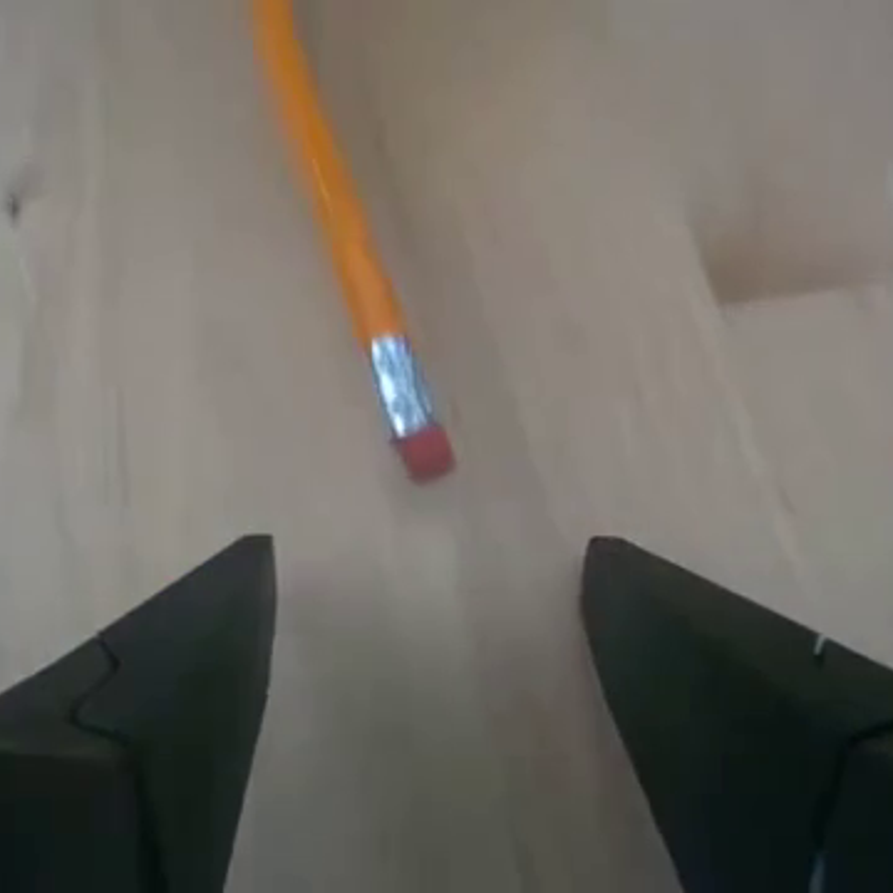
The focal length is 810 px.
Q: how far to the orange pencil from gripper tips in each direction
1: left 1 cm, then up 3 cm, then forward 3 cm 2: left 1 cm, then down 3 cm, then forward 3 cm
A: 1
